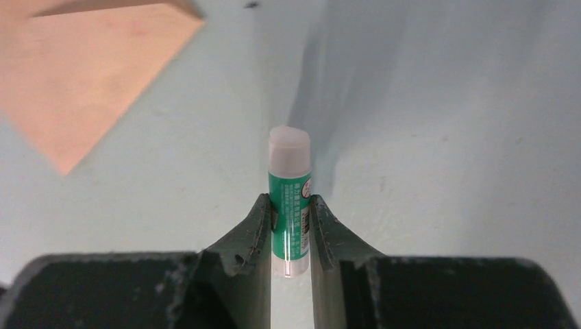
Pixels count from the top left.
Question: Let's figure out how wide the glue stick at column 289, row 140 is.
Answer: 1.6 cm.

